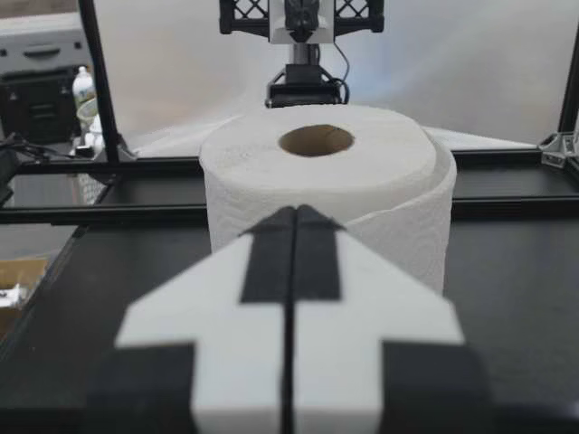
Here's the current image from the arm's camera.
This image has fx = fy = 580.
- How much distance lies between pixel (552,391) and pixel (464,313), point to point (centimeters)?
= 12.5
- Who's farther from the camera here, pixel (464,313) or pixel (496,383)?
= pixel (464,313)
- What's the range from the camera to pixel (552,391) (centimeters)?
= 51.5
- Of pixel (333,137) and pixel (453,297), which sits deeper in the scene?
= pixel (453,297)
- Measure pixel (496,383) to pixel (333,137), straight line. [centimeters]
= 31.4
